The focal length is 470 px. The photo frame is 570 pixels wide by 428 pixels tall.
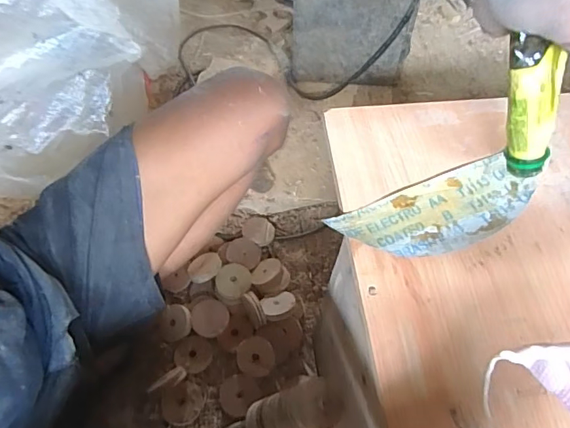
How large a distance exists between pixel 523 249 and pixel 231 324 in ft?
1.333

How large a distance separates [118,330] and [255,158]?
239mm

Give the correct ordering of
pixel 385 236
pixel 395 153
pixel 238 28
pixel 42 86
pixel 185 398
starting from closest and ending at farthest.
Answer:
1. pixel 385 236
2. pixel 395 153
3. pixel 185 398
4. pixel 42 86
5. pixel 238 28

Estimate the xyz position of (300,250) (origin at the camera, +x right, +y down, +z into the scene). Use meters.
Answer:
(0.024, 0.060, 0.756)

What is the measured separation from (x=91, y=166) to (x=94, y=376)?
0.319 metres

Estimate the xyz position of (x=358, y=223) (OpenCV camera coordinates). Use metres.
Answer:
(0.062, 0.008, 0.400)

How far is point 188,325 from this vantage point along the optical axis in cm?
66.0

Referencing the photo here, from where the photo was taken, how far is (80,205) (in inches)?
18.40

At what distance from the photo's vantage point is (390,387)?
33.4 centimetres

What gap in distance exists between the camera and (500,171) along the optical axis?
440 millimetres

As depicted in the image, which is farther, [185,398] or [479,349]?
[185,398]

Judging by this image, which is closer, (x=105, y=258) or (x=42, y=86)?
(x=105, y=258)

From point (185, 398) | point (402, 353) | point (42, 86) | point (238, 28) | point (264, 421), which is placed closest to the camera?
point (402, 353)

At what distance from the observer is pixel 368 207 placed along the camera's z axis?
0.411 metres

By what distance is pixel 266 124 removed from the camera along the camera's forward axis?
51.6 cm

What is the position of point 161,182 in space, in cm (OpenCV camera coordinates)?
(-12.7, -3.2, 48.2)

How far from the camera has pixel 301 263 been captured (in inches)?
29.24

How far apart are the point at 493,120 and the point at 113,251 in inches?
15.81

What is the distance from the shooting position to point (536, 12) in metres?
0.271

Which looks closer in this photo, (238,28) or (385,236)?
(385,236)

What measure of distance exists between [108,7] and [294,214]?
452 mm

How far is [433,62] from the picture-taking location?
109.3 cm

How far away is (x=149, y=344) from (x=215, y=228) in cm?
23.0
